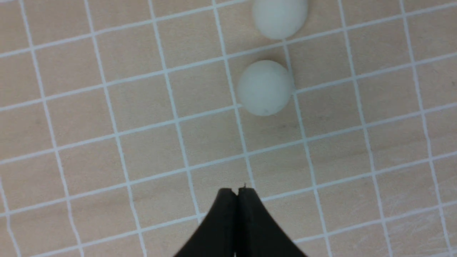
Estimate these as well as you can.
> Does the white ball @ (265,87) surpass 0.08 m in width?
Nope
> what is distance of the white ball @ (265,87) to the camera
0.218 m
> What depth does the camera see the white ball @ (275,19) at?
0.220 m
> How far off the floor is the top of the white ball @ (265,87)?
0.036 m
